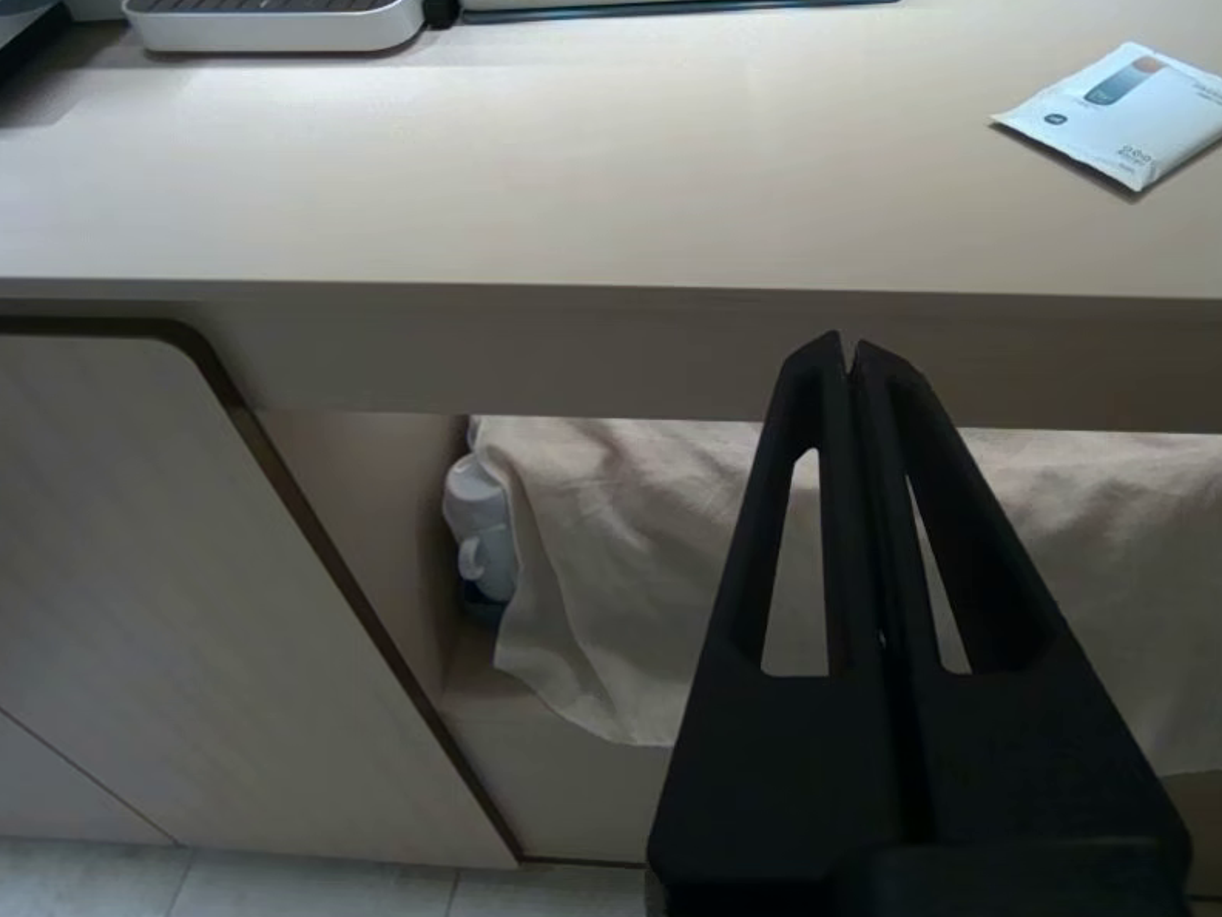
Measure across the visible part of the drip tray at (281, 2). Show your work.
Real size: about 19.3 cm
Edges: (127, 2), (421, 2)
Size in pixels = 421 - 127 = 294 px
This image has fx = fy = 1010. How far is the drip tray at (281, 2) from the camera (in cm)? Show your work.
Distance from the camera = focal length * real size / size in pixels = 1010 * 19.3 / 294 = 66.3 cm
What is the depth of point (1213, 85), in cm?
57.3
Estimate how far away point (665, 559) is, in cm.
84.5
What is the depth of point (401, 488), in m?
0.773
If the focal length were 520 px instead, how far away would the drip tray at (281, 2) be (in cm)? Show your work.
Distance from the camera = focal length * real size / size in pixels = 520 * 19.3 / 294 = 34.1 cm
